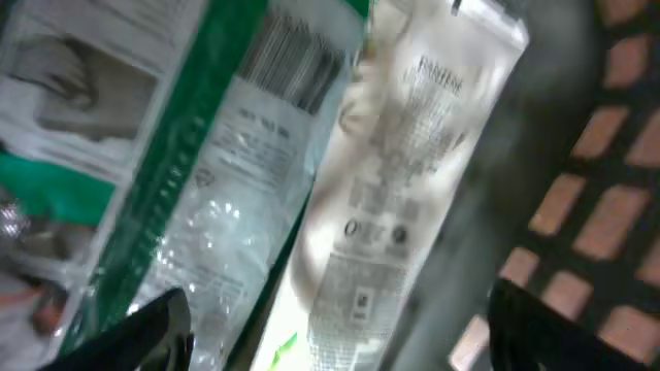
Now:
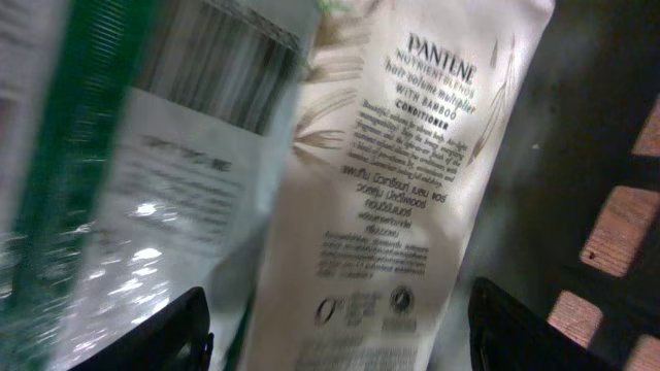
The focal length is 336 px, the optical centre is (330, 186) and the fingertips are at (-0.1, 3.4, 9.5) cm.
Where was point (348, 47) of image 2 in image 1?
[380, 63]
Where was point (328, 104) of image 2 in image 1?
[365, 97]
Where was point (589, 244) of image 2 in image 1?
[534, 219]
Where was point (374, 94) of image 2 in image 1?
[395, 94]
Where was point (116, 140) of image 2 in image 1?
[220, 109]
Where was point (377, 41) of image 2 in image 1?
[400, 60]
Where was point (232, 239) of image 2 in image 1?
[284, 186]
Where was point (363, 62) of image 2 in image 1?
[389, 73]
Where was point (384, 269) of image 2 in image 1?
[389, 211]
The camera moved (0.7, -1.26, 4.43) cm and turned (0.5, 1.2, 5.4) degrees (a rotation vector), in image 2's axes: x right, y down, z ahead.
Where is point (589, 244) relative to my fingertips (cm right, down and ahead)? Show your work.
Same point in image 1: (534, 219)
Lens distortion: small
With the camera's turn undone = (534, 219) rotated by (-0.5, -1.2, -5.4) degrees = (527, 203)
Parallax in x = 527 − 589 = -62 px
Pixels from centre = 527 − 330 = 197 px
Depth = (focal length × move right − pixels from centre × move ahead) / parallax = (336 × 0.7 − 197 × 4.43) / (-62) = (235.2 − 872.71) / (-62) = -637.51 / (-62) = 10.3 cm
Right of the camera = (x − centre x) × depth / focal length = (589 − 330) × 10.3 / 336 = 7.9 cm
Down from the camera = (y − centre y) × depth / focal length = (244 − 186) × 10.3 / 336 = 1.8 cm
From the fingertips = (right, down, depth) − fingertips = (7.9, 1.8, 10.3) − (-0.1, 3.4, 9.5) = (8.0, -1.6, 0.8) cm
Between the fingers? no
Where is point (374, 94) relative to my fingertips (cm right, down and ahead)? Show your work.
Same point in image 1: (395, 94)
Lens distortion: small
With the camera's turn undone = (395, 94) rotated by (-0.5, -1.2, -5.4) degrees = (379, 92)
Parallax in x = 379 − 374 = 5 px, too small to triangulate
Estimated depth ≈ 8.9 cm
Right of the camera = (x − centre x) × depth / focal length = (374 − 330) × 8.9 / 336 = 1.2 cm
Down from the camera = (y − centre y) × depth / focal length = (94 − 186) × 8.9 / 336 = -2.4 cm
From the fingertips = (right, down, depth) − fingertips = (1.2, -2.4, 8.9) − (-0.1, 3.4, 9.5) = (1.3, -5.8, -0.6) cm
Between the fingers? no
